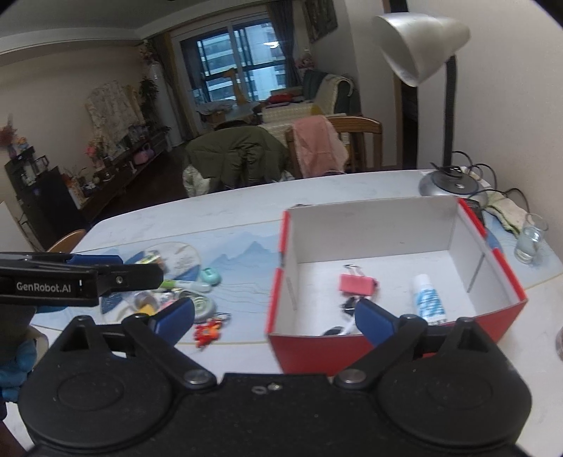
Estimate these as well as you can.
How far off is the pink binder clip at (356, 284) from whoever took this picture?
34.8 cm
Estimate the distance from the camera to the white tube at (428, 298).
29.6 cm
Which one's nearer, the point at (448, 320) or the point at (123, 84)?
the point at (448, 320)
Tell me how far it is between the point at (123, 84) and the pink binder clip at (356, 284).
457.3 cm
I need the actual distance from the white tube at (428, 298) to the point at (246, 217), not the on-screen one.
42.2 cm
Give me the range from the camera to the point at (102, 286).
13.5 cm
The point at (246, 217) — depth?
59.6 cm
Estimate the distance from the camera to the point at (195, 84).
416.1 cm
